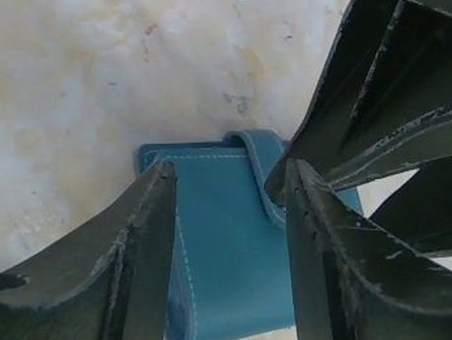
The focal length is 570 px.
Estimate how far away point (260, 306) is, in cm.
21.2
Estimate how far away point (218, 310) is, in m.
0.200
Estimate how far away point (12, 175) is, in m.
0.196
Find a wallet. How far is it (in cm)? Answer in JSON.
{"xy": [229, 300], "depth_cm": 20.4}
